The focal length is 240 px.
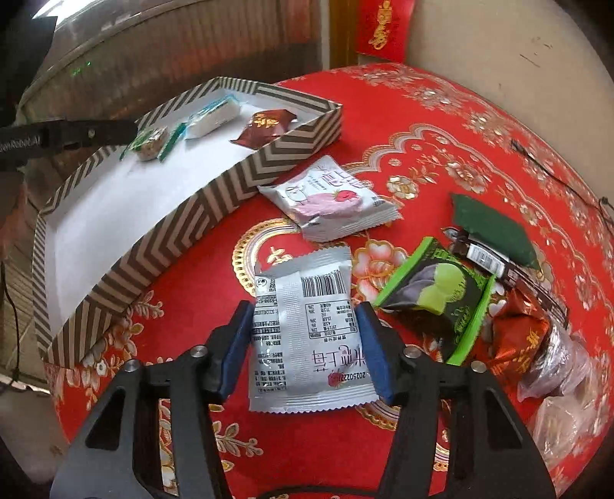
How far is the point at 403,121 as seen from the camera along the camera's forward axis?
232 millimetres

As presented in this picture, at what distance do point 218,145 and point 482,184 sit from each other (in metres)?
0.267

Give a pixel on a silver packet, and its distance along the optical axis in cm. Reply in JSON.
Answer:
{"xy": [307, 334], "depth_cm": 10.4}

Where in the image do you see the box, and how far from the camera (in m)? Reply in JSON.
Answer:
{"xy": [184, 227], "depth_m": 0.137}

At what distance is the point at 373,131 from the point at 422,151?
0.054 meters

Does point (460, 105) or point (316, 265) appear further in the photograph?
point (460, 105)

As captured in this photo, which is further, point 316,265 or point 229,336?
point 316,265

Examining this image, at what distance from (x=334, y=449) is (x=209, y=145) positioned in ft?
0.889

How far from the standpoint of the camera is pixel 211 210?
0.147 metres

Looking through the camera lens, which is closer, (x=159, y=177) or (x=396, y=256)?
(x=396, y=256)

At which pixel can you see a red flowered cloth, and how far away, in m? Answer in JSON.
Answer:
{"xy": [422, 115], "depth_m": 0.242}

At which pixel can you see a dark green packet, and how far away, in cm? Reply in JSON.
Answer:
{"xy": [495, 227], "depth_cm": 13.5}

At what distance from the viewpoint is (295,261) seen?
0.121 metres

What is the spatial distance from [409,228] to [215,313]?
138mm

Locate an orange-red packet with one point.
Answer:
(518, 338)

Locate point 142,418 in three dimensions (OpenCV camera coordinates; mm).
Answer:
(-49, 51, 46)

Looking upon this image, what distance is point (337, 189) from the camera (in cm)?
14.8

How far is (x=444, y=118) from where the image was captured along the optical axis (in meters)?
0.244

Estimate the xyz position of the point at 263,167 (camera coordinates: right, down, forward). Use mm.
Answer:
(-29, -59, 159)

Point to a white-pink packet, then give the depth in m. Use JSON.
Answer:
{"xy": [330, 200], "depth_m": 0.141}

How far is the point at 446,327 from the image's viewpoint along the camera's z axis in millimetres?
95

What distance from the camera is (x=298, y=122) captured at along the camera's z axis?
0.222 meters

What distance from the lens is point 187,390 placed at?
0.056 metres
